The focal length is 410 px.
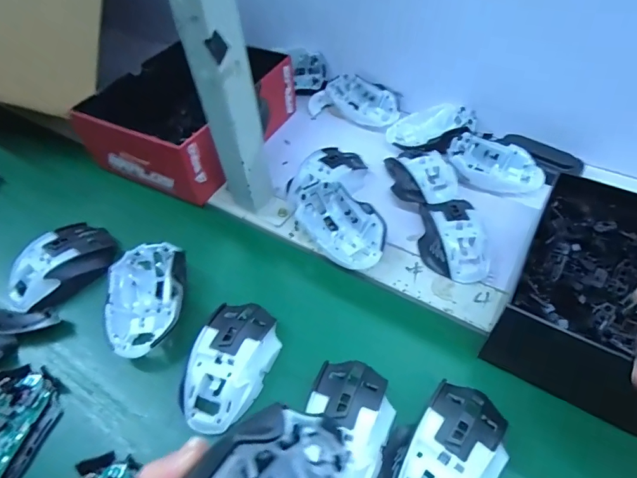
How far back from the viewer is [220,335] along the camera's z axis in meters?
0.36

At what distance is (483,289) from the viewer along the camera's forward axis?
0.41 meters

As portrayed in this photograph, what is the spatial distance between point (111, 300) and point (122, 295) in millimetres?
17

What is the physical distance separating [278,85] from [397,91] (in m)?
0.17

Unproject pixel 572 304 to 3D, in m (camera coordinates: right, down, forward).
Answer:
(0.218, 0.056, 0.353)

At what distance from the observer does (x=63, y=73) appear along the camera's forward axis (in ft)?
2.72

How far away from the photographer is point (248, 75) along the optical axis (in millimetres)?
383

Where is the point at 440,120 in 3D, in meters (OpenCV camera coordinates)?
(0.168, -0.163, 0.563)

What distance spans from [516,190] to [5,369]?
1.837 feet

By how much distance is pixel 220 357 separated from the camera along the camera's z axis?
0.35 m

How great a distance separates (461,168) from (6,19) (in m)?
0.70

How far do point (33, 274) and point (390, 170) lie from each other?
40.9 centimetres

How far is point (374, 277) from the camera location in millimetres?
428

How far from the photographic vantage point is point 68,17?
0.80 meters

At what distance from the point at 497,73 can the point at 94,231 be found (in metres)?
0.58

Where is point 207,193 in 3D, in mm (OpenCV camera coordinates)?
(-136, -57, 506)

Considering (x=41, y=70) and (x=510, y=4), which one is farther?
(x=41, y=70)

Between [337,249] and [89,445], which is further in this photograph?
[337,249]

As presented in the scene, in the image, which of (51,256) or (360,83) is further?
(360,83)

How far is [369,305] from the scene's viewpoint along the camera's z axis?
447 mm

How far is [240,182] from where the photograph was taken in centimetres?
46.1

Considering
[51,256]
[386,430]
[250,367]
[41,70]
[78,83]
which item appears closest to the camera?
[386,430]

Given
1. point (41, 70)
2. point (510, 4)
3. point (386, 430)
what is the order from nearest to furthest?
point (386, 430) → point (510, 4) → point (41, 70)
